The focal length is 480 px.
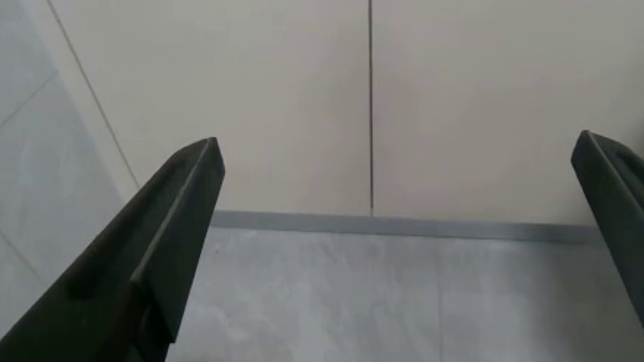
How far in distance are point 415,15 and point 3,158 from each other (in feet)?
1.76

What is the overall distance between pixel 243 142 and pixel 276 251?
282mm

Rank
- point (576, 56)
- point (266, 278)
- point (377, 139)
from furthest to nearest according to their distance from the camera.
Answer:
point (266, 278) > point (377, 139) > point (576, 56)

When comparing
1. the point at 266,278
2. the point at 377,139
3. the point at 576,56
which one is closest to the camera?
the point at 576,56

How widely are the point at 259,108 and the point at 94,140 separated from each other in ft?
0.93

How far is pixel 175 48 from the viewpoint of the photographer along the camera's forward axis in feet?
2.13

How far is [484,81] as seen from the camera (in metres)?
0.63

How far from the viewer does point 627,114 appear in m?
0.64

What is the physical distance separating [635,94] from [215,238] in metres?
0.78

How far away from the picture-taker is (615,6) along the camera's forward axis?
53.0 cm

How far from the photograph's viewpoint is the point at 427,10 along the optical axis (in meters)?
0.57

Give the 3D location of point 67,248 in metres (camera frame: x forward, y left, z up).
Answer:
(0.733, 0.375, -0.100)

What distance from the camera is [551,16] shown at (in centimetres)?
55.0

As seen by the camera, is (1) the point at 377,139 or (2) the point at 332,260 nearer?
(1) the point at 377,139

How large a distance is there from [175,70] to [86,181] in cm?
24.4

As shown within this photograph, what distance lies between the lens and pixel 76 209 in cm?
75.1

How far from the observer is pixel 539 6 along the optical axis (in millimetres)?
543

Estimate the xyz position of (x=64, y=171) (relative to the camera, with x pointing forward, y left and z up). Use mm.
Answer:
(721, 374, 14)

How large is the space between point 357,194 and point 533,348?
0.39 m

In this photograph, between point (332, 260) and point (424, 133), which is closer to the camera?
point (424, 133)

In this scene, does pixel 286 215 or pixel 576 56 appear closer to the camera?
pixel 576 56

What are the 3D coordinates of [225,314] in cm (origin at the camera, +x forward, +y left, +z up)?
(86.2, 17.0, -23.7)

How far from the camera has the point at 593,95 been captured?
2.036ft
